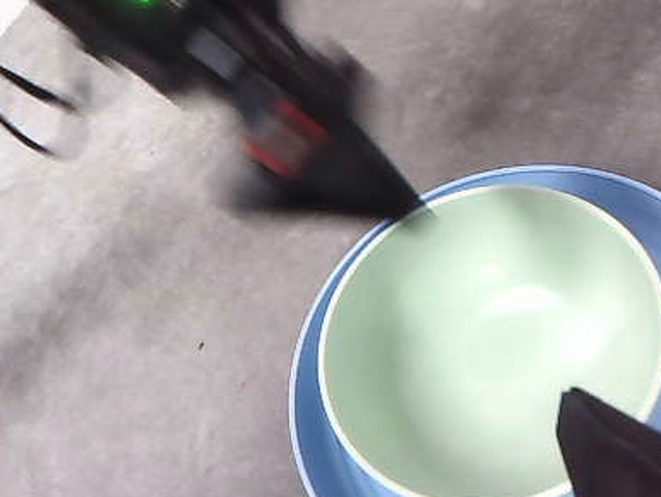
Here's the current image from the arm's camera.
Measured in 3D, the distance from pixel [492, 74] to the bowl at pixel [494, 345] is 16.9 centimeters.
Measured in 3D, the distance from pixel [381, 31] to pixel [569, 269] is 23.6 centimeters.
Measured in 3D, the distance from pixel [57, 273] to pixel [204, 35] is 32.6 centimeters.
